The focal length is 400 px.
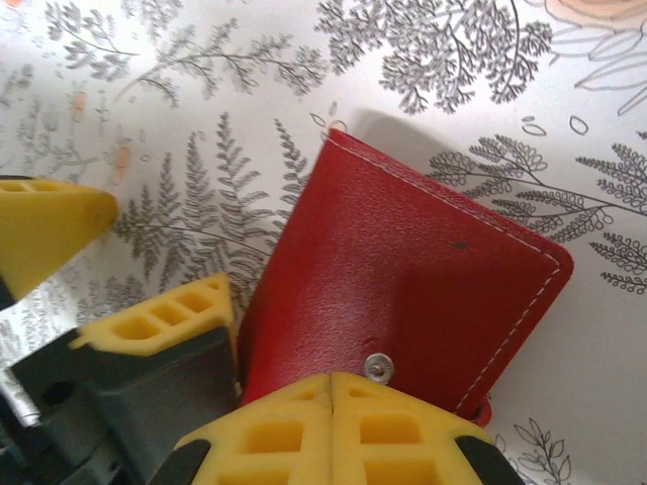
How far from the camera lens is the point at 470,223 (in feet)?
0.305

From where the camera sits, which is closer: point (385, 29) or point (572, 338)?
point (572, 338)

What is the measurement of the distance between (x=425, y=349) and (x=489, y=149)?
0.060m

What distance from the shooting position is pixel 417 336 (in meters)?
0.093

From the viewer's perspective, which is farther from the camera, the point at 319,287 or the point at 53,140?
the point at 53,140

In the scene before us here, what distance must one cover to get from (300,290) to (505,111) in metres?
0.077

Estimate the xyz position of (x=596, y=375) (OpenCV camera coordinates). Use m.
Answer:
(0.067, 0.033, 0.097)

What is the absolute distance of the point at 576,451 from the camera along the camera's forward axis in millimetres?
98

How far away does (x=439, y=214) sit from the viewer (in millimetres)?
95

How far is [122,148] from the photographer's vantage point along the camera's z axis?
203 millimetres

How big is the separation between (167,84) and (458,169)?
0.145 metres

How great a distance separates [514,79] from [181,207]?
0.456 ft

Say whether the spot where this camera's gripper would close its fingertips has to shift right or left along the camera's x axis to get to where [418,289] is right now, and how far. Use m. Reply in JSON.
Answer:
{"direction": "right", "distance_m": 0.020}

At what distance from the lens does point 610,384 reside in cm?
9.6

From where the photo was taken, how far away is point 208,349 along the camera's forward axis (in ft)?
0.367

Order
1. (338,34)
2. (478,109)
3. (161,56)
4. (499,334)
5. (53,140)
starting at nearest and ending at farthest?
(499,334) < (478,109) < (338,34) < (161,56) < (53,140)

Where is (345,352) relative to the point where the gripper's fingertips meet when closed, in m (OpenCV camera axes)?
(0.004, -0.007, 0.008)

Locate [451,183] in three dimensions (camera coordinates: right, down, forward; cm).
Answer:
(3.7, -1.8, 11.8)

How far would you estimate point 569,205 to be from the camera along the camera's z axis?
10.2 cm

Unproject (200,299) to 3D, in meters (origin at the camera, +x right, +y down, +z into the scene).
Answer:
(-0.043, 0.019, 0.134)

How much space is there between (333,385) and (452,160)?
0.074m

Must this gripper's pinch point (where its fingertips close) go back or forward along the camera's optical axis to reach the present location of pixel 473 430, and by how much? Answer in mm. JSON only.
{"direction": "back", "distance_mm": 29}

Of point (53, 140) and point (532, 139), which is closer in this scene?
point (532, 139)

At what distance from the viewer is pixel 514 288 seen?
8.7 centimetres

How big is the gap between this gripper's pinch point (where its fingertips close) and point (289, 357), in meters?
0.021

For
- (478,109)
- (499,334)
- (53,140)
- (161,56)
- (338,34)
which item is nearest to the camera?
(499,334)

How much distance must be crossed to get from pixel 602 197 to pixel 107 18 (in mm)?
250
